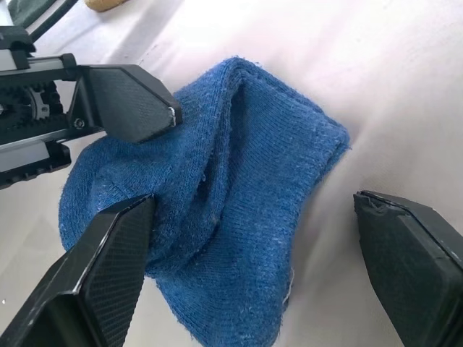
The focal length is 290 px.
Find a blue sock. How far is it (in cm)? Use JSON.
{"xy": [232, 203], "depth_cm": 10.3}
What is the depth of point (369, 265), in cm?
8.5
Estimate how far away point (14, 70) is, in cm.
11.3
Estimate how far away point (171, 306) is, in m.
0.104
